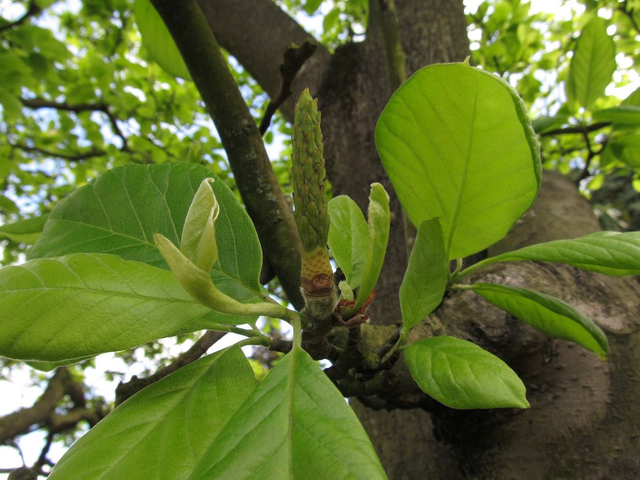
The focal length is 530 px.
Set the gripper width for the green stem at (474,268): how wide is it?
2 mm

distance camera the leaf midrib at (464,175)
144 mm

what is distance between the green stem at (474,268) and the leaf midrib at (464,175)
48 mm

